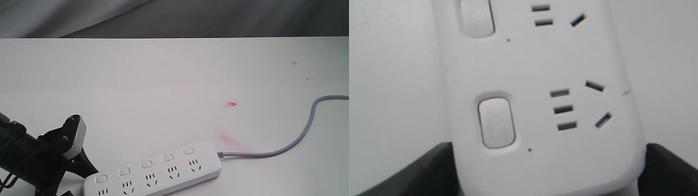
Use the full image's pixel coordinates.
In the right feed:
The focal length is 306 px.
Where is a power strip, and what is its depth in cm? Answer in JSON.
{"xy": [549, 168], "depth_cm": 9.5}
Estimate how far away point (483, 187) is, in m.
0.091
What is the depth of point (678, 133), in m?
0.146
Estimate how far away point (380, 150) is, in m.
0.121
